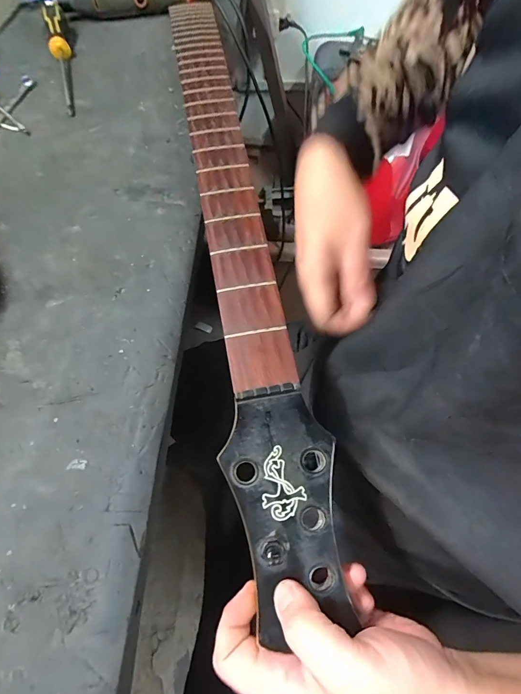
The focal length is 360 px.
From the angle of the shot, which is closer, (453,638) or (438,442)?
(438,442)

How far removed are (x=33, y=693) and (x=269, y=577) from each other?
0.155 metres

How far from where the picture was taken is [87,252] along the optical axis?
0.380 m

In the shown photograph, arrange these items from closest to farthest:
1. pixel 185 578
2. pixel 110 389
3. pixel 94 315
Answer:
pixel 110 389, pixel 94 315, pixel 185 578

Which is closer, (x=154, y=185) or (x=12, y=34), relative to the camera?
(x=154, y=185)

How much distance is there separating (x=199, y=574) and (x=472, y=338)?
2.963 feet

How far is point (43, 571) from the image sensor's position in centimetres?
23.1

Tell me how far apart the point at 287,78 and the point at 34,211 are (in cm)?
78.4

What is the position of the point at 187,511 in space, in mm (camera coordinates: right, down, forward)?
(-180, 413, 860)

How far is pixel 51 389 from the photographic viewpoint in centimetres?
29.9

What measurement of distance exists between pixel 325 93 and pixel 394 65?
0.560 m

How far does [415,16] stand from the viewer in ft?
1.125

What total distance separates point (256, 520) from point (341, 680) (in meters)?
0.093

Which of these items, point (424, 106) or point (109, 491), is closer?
point (109, 491)

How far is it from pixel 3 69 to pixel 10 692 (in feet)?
2.621

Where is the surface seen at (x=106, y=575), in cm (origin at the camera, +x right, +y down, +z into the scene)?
(-10.4, 15.5, 23.1)

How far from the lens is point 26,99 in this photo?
0.533 m

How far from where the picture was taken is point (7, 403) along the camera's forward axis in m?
0.295

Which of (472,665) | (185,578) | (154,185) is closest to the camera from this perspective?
(472,665)

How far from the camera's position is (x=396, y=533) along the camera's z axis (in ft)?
0.984

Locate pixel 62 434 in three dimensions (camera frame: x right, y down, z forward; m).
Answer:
(-0.158, 0.071, 0.281)

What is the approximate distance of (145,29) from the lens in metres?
0.611

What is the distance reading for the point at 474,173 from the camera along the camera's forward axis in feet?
0.740
